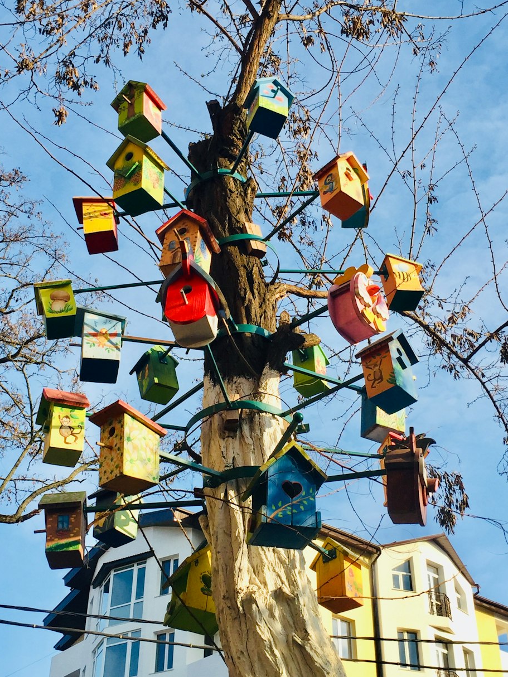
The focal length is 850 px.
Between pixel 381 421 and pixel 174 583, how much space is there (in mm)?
1589

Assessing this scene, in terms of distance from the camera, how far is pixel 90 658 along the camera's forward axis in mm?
20647

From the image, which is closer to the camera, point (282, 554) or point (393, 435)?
point (282, 554)

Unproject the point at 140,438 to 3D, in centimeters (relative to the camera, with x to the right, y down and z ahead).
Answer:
(-57, 50, 431)

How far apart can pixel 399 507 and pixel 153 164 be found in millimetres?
2488

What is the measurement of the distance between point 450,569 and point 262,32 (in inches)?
790

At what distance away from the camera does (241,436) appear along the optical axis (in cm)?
471

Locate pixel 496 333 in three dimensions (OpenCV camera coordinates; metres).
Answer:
(1.81, -0.04, 6.37)

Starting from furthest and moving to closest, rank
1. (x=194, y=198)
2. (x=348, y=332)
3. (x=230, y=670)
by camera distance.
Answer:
1. (x=194, y=198)
2. (x=348, y=332)
3. (x=230, y=670)

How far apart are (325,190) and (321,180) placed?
99 mm

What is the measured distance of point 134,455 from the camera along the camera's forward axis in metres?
4.20

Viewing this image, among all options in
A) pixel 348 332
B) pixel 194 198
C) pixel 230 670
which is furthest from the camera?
pixel 194 198

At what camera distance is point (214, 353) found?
5128 millimetres

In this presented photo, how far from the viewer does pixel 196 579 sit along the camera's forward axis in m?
5.13

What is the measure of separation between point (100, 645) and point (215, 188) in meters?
16.9

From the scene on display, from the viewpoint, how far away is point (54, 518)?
447cm

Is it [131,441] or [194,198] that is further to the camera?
[194,198]

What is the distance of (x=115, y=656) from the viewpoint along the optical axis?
62.8 ft

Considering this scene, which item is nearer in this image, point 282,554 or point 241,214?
point 282,554

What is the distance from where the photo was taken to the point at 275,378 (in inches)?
197

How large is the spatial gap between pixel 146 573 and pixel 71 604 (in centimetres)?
536

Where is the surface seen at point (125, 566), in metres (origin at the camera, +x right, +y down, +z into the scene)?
(-3.10, 5.50, 20.60)

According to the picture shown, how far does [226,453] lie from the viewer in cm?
466
